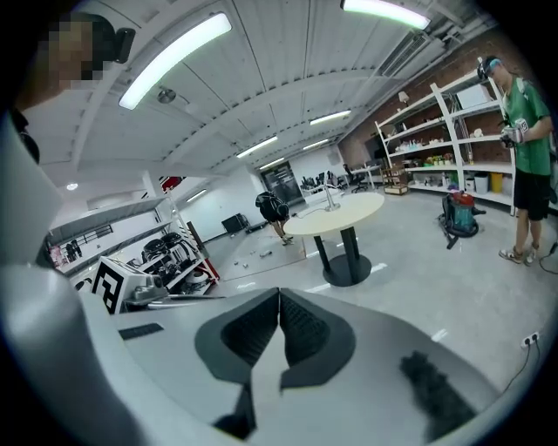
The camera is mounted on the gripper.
> Find out if the spot at x=188, y=179 is farther than 3 metres from the camera
Reply YES or NO.
YES
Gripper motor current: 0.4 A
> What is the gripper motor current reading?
The gripper motor current is 0.4 A.
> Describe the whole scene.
This is a wide fisheye view of a bright workshop-like room with a white ceiling, long ceiling lights and a smooth grey floor. A pale table with dark legs stands in the middle, with shelves of items along both sides of the room. Several people are around the room, and a dark two-jawed gripper is at the bottom of the view.
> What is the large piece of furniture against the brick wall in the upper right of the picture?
It is a white shelving unit holding various items.
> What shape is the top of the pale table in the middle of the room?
Round or oval
